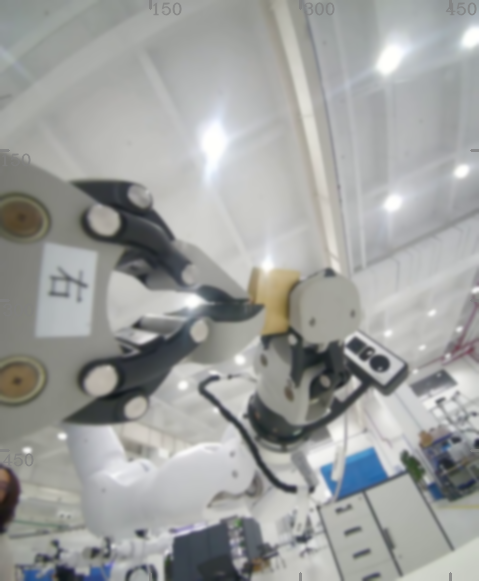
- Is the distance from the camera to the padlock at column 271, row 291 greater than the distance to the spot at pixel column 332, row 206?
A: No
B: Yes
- A
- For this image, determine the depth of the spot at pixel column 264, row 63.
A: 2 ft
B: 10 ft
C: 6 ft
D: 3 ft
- C
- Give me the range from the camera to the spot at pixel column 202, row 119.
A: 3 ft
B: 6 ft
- B
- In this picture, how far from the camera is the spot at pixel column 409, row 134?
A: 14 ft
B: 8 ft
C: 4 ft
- B
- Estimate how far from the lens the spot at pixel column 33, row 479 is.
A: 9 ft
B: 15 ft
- A
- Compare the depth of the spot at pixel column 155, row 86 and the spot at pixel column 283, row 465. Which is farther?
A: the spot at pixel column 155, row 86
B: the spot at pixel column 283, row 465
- A
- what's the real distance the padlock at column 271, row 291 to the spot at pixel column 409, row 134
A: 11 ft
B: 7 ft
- A
